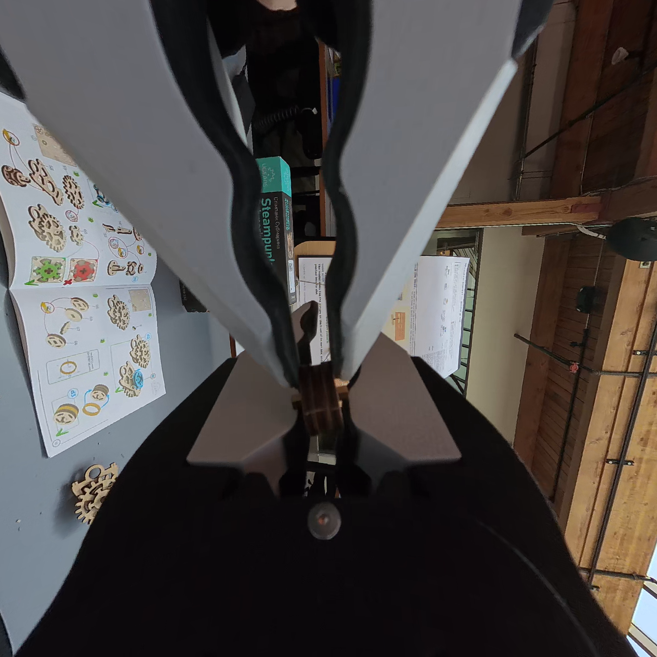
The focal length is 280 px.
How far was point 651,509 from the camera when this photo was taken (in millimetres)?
2909

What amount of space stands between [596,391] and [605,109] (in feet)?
10.076

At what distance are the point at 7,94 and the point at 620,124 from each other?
4605 millimetres

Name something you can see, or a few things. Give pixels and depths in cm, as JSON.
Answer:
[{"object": "small layered wooden wheel", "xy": [319, 406], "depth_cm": 6.5}, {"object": "open instruction booklet", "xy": [81, 320], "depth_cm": 27.4}, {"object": "teal-and-black box", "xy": [275, 227], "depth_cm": 36.3}, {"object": "wooden gear assembly", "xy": [92, 490], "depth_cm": 27.5}]

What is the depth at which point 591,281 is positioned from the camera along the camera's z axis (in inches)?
125.90

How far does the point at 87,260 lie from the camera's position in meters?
0.271

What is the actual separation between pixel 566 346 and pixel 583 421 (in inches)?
43.81

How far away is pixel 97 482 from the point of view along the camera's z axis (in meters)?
0.279

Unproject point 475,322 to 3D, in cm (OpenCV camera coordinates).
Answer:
(214.9, -9.3, 403.1)

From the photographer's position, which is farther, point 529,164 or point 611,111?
point 529,164

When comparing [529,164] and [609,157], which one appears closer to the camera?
[609,157]

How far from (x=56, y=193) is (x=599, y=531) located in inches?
192.66

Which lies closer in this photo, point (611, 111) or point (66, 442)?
point (66, 442)

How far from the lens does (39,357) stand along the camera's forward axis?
0.242 metres

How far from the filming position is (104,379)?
0.302 m

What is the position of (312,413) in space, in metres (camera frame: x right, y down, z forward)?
(-0.004, 0.020, 0.065)

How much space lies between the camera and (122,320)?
31.9cm

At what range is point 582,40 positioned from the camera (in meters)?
3.106
